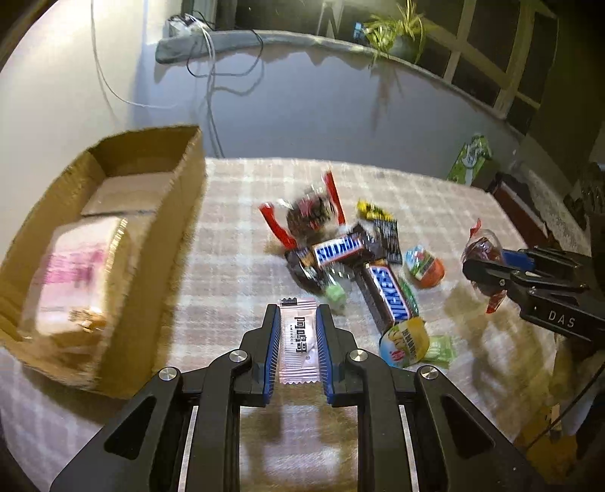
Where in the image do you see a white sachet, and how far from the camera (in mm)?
(299, 337), 110 mm

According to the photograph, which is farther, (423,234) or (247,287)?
(423,234)

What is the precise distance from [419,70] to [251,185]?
691 millimetres

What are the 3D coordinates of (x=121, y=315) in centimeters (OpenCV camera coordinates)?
(-8.3, 3.0, 8.3)

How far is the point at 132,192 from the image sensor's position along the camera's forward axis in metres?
0.215

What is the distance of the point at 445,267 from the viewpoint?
218 millimetres

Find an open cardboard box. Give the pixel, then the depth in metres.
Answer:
(151, 242), 0.119 metres

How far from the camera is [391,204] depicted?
27.2 centimetres

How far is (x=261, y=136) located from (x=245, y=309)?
613 millimetres

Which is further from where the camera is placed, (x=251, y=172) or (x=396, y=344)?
(x=251, y=172)

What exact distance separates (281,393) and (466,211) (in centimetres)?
37.1

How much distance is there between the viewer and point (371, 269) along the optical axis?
0.177 m

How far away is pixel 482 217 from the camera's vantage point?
307 millimetres

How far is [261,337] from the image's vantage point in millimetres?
91

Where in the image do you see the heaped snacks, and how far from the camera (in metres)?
(352,261), 0.185 metres

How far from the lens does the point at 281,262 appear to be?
193 mm

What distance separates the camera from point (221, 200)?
0.229 m

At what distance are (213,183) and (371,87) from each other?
1.949 feet

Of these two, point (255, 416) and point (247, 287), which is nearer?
point (255, 416)

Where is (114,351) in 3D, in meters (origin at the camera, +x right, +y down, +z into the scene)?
(-0.084, 0.046, 0.074)
